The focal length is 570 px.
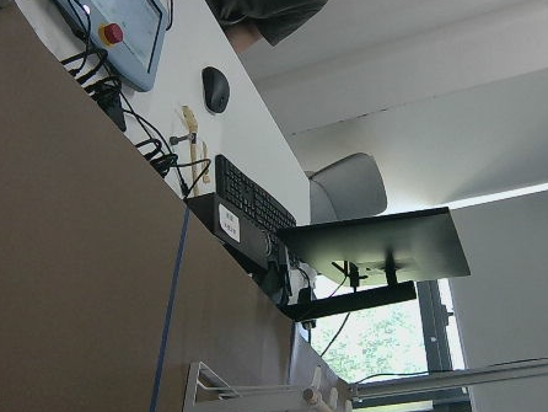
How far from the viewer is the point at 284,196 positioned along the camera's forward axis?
158.6cm

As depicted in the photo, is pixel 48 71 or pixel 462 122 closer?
pixel 48 71

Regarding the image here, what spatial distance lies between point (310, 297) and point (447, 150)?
133.1cm

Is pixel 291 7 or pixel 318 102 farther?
pixel 318 102

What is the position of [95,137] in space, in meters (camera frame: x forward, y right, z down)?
(0.664, -0.205, -0.079)

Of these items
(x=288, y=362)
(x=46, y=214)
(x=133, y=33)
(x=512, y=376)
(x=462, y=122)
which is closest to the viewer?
(x=46, y=214)

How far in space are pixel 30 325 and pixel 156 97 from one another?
594mm

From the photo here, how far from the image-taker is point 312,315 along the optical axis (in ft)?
4.142

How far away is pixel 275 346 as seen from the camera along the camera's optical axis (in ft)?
3.390

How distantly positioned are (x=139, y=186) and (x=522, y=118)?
6.788 ft

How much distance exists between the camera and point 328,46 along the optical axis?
255.6 cm

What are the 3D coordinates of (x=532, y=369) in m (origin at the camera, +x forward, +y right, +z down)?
(1.240, 0.568, 0.360)

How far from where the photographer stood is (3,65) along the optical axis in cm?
55.1

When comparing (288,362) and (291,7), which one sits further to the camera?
(291,7)

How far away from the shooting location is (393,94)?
93.22 inches

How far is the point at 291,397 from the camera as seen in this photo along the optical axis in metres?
0.663

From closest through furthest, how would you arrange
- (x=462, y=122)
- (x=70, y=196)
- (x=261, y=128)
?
(x=70, y=196) → (x=261, y=128) → (x=462, y=122)

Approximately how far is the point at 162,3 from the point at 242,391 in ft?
2.466

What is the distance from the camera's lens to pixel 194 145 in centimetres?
112.4

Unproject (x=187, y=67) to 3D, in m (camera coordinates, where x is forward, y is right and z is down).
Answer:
(1.177, -0.178, -0.286)

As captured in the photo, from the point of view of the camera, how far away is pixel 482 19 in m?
2.386

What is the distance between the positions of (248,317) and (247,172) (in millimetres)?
493

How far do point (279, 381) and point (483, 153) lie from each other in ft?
6.191
